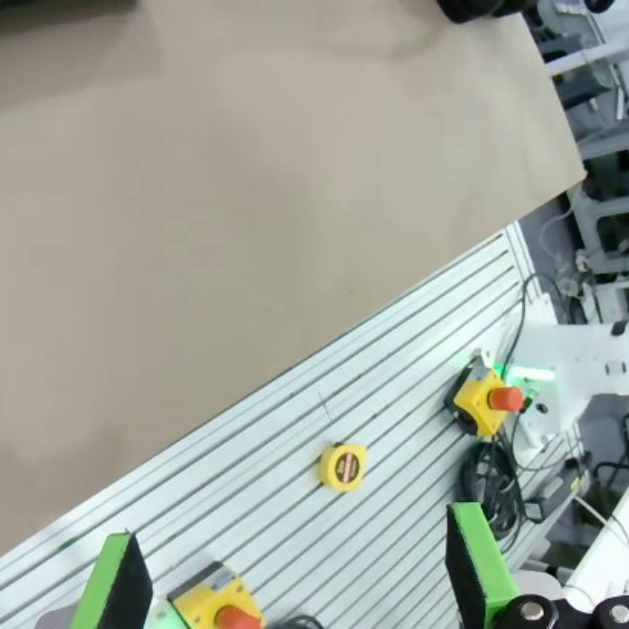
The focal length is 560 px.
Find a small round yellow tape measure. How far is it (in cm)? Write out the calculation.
Location: (344, 461)
Edges: (342, 445), (342, 490)
Apparent size = 490 - 445 = 45 px
Actual size: about 5.8 cm
Depth = focal length * actual size / apparent size = 560 * 5.8 / 45 = 72.2 cm
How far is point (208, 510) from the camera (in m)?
0.613
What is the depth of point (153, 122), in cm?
42.6
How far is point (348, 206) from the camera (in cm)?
53.9
